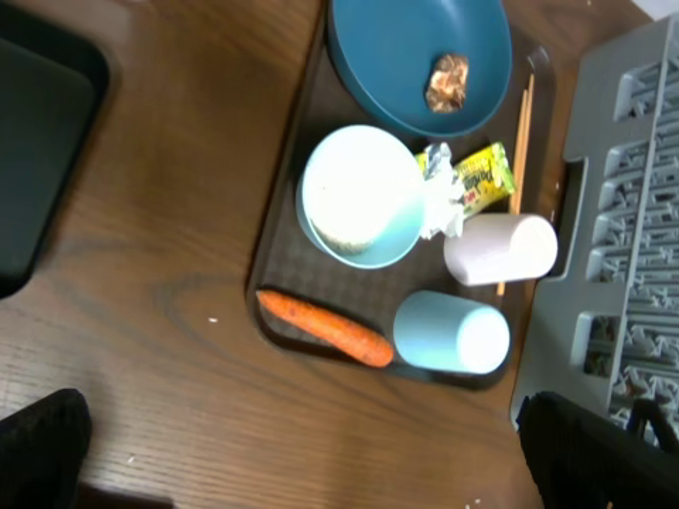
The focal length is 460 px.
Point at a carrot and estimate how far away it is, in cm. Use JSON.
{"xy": [324, 328], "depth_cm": 38.7}
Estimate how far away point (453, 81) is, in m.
0.450
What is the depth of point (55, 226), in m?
0.332
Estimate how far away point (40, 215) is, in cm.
32.7
